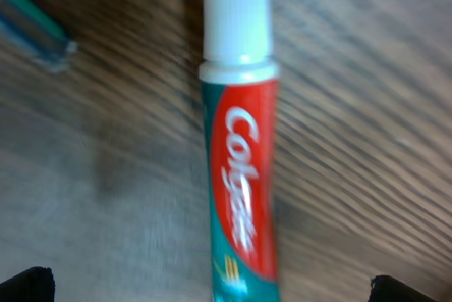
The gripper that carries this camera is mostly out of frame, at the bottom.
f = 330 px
Prompt: Please give the horizontal and the vertical move that line up the jaws with the red-and-teal toothpaste tube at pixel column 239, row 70.
Response: 0.3 inches right, 2.3 inches up

Prompt: From the fingertips, how far forward (along the gripper axis) is the red-and-teal toothpaste tube?
Response: Approximately 0.5 inches

